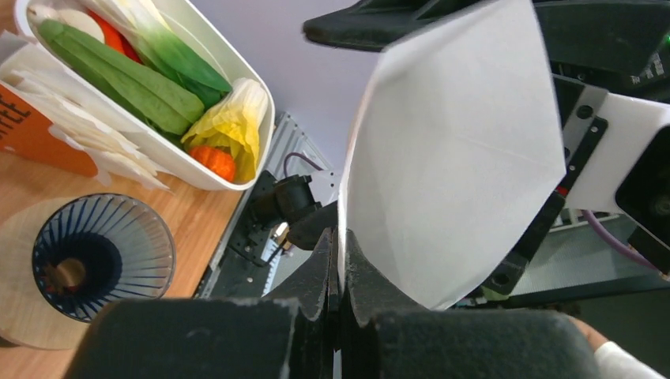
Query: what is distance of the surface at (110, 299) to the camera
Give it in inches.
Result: Approx. 10.7 in
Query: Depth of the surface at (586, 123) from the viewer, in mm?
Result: Approx. 151 mm
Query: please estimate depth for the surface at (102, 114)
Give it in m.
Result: Approx. 0.369 m
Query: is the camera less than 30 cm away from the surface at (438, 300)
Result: Yep
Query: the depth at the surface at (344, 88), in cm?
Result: Approx. 80.0 cm
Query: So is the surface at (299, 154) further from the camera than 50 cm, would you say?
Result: Yep
